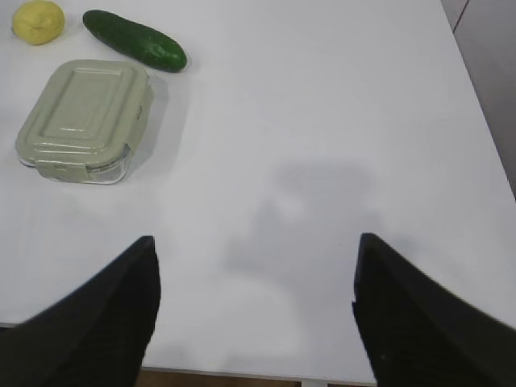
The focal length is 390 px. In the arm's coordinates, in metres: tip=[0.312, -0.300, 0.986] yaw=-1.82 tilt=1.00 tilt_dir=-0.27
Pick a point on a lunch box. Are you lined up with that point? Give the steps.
Lunch box: at (85, 120)
Where the gripper would land, going straight down: (242, 369)
Offset right in the picture: about -0.152 m
Offset up in the picture: about 0.212 m
Picture right, in the arm's axes = (cos(yaw), sin(yaw)) = (cos(-1.82), sin(-1.82)) = (-0.247, -0.969)
Picture up, in the arm's axes = (-sin(yaw), cos(yaw)) = (0.969, -0.247)
Move = offset right * picture right + offset up * picture up = -0.152 * (-0.247, -0.969) + 0.212 * (0.969, -0.247) = (0.243, 0.095) m
Target = tip + move = (0.312, -0.300) + (0.243, 0.095) = (0.555, -0.205) m
Length of the move = sqrt(0.243^2 + 0.095^2) = 0.261 m
Lined up (within 0.02 m)? 0.261 >= 0.02, so no
